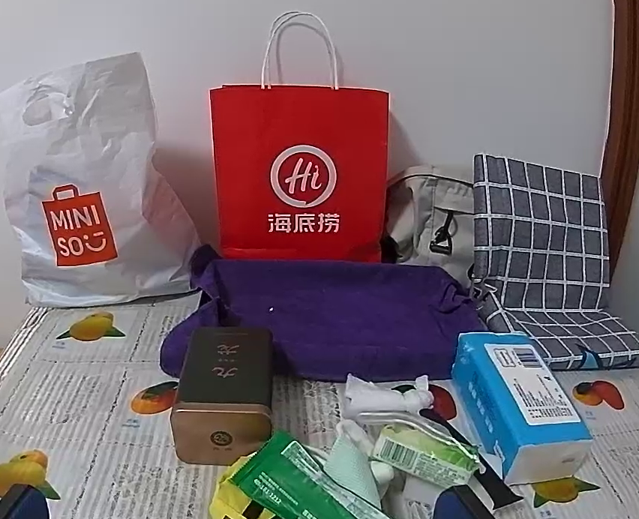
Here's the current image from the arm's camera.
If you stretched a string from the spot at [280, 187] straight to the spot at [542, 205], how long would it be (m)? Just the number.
0.375
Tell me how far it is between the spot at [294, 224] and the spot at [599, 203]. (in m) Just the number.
0.490
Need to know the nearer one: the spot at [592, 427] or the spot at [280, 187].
spot at [592, 427]
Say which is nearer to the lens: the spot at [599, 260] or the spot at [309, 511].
spot at [309, 511]
